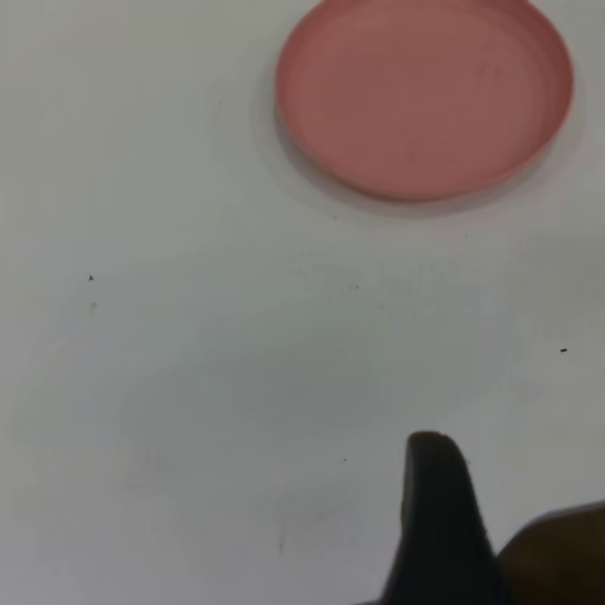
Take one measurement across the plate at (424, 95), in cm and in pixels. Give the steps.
Actual span: about 19.7 cm
Opposite edges: (276, 100), (570, 100)
Span in the image = 570 - 276 = 294 px
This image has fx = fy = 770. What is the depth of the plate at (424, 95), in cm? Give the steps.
Distance from the camera = focal length * actual span / span in the image = 770 * 19.7 / 294 = 51.6 cm
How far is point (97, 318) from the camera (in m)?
0.49
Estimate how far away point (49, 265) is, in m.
0.51
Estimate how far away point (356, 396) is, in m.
0.45
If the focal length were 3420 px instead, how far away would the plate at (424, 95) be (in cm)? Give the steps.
Distance from the camera = focal length * actual span / span in the image = 3420 * 19.7 / 294 = 229.2 cm
